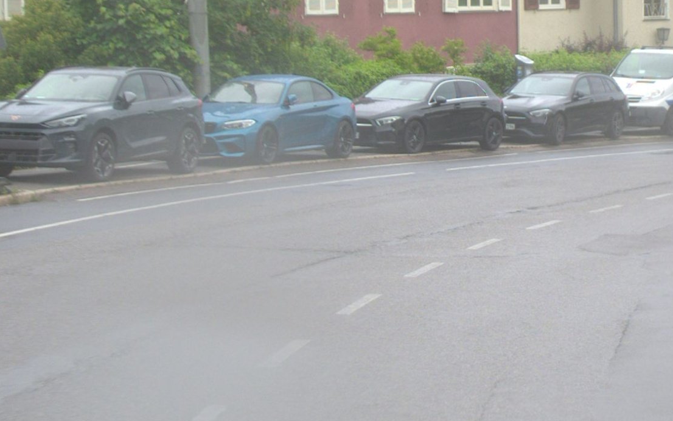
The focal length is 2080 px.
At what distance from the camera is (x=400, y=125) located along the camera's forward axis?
37.9 metres

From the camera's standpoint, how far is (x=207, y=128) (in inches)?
1259

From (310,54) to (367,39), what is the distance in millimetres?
4576

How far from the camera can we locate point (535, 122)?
139 ft

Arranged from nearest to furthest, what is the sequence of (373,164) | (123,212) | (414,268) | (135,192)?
(414,268) → (123,212) → (135,192) → (373,164)

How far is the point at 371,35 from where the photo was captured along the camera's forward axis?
5327cm

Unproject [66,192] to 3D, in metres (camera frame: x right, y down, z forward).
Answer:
(-3.49, -0.23, 27.14)

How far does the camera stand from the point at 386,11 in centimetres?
5361

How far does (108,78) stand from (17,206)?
4.53 metres

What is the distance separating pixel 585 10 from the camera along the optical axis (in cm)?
5914

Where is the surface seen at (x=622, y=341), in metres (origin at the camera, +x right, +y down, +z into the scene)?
(1.95, 0.89, 14.17)

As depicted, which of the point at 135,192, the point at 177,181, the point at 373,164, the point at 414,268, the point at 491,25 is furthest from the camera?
the point at 491,25

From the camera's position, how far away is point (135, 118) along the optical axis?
29.4 m

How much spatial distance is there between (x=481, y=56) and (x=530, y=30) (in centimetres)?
1042

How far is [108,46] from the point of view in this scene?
37.7m

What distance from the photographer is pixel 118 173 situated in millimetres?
29113

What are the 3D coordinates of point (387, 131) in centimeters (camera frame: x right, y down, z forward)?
(94, -143, 3793)

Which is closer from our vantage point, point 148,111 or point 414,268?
point 414,268

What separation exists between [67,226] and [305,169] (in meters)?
11.2

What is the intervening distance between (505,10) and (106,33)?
69.5 feet

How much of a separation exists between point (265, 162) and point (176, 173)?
3262mm

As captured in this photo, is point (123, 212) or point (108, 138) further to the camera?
point (108, 138)

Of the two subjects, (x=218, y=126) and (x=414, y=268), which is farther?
(x=218, y=126)
